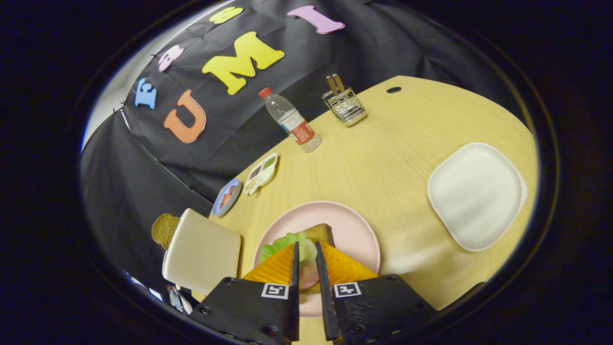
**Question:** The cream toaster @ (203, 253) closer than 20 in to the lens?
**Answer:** yep

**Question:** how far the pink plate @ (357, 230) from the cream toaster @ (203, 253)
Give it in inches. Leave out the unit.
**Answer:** 11.5

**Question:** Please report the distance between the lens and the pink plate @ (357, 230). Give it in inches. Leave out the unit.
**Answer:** 7.1

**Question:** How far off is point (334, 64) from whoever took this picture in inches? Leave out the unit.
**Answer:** 21.4

